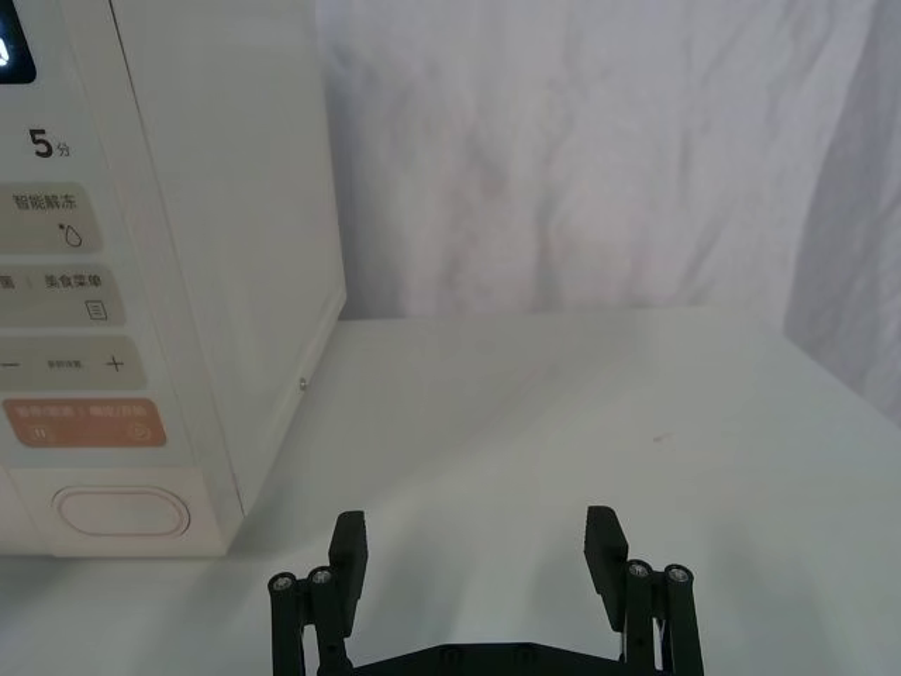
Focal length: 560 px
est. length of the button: 55mm
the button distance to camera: 239mm
